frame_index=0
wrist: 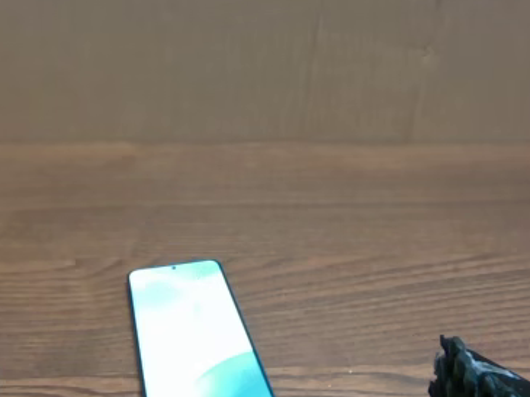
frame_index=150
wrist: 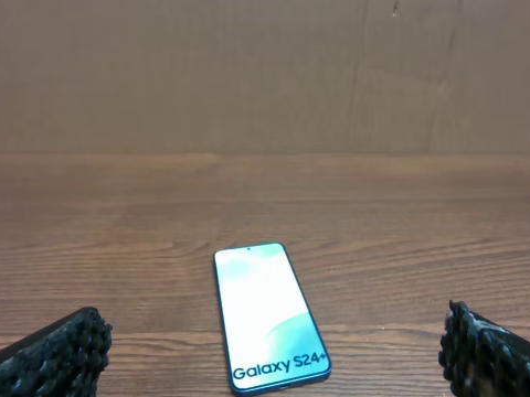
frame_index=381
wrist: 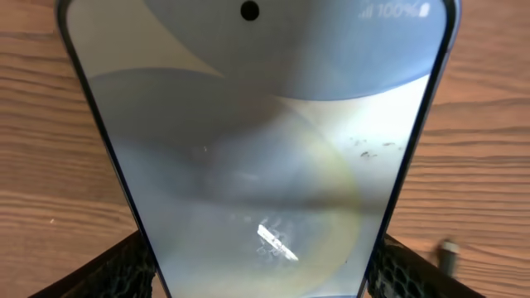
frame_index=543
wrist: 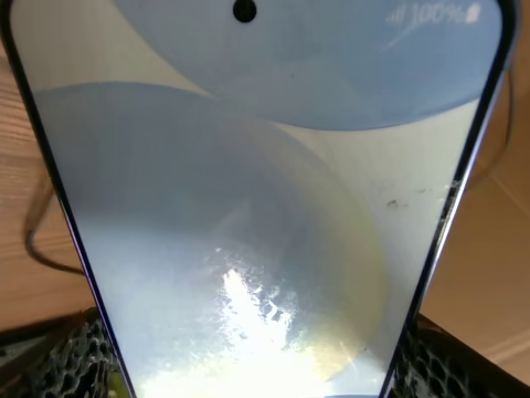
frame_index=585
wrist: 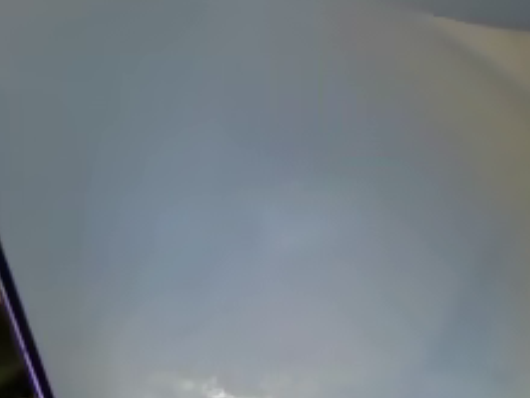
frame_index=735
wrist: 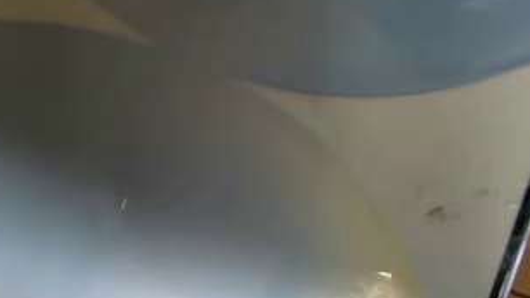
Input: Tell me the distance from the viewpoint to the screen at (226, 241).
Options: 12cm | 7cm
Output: 7cm
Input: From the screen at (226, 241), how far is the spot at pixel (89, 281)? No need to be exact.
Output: 2cm
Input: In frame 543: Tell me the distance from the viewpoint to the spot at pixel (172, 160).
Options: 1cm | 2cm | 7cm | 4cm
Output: 7cm
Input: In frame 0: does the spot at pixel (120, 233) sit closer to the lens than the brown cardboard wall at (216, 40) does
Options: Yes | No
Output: Yes
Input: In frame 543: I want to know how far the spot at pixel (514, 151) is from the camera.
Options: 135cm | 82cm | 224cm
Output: 82cm
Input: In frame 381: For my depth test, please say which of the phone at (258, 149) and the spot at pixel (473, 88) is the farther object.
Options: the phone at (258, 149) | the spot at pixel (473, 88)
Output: the spot at pixel (473, 88)
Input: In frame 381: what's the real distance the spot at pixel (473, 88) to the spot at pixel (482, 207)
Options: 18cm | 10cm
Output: 10cm
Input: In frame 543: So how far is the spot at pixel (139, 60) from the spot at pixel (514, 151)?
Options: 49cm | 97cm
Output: 97cm
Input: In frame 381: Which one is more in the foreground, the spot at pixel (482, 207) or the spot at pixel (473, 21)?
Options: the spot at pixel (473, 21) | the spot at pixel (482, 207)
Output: the spot at pixel (473, 21)
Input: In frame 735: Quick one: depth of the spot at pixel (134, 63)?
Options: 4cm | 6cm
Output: 6cm
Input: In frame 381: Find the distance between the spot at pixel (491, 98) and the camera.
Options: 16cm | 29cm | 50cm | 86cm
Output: 16cm
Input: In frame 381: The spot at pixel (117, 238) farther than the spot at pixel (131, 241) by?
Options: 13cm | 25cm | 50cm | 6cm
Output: 13cm
